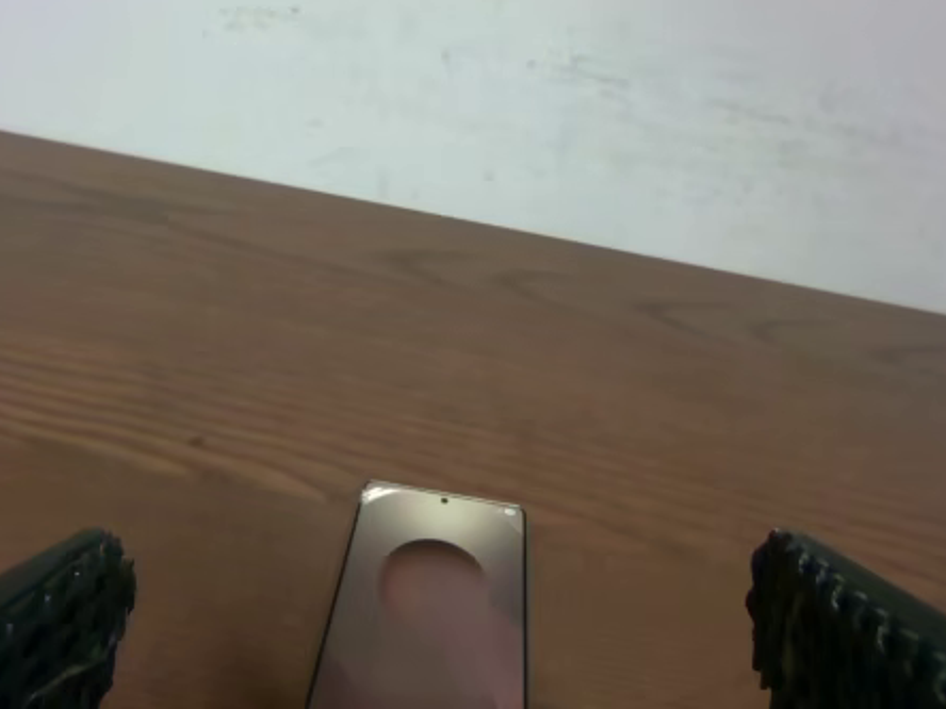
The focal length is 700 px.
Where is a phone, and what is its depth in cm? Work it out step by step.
Position in the image: (425, 635)
Edges: (335, 595), (525, 595)
Size in pixels = 525 - 335 = 190 px
Physical size: about 7.6 cm
Depth = focal length * physical size / size in pixels = 700 * 7.6 / 190 = 28.0 cm
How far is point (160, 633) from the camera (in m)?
0.25
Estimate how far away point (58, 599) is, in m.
0.08
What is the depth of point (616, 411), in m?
0.42
